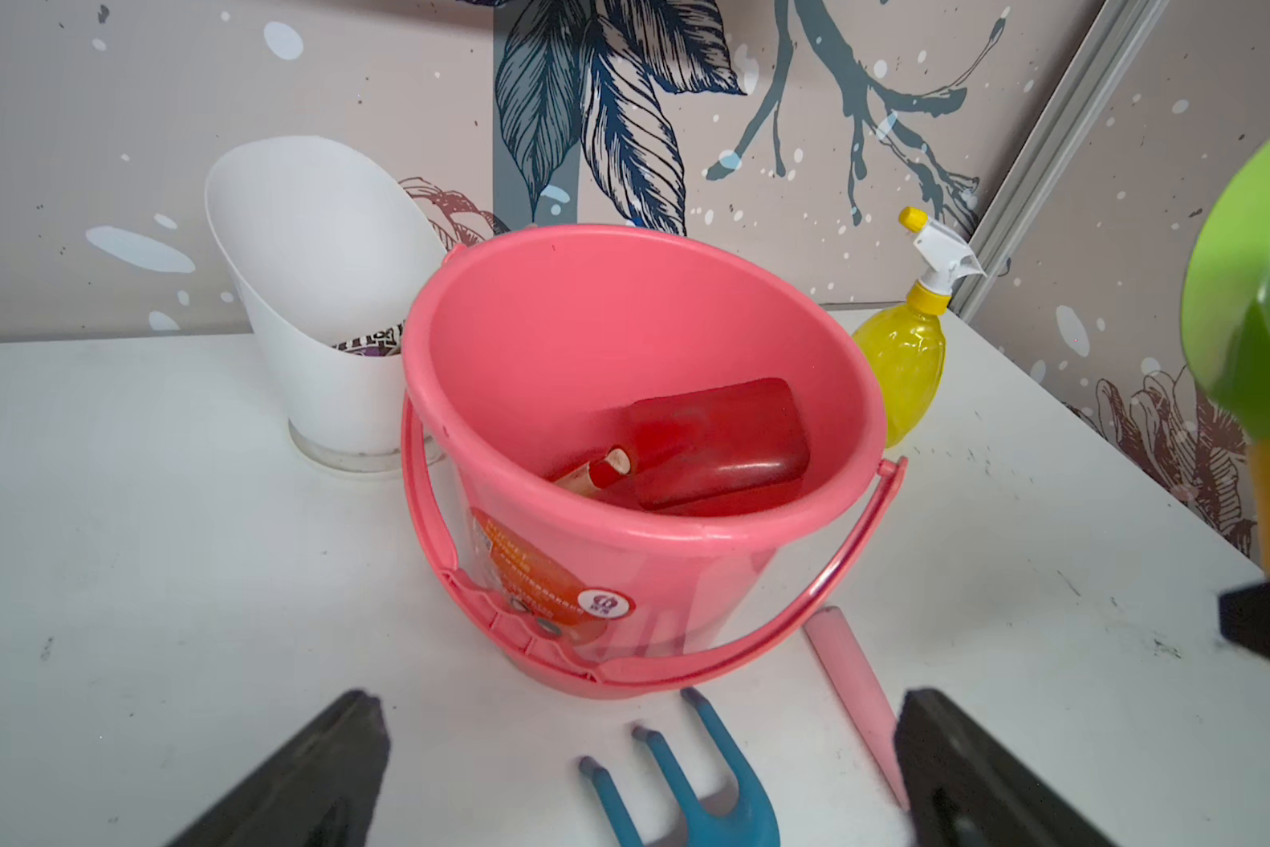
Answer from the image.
Relative to the camera, the pink bucket sits at a depth of 32 cm.
For the pink bucket, the width is 22 cm.
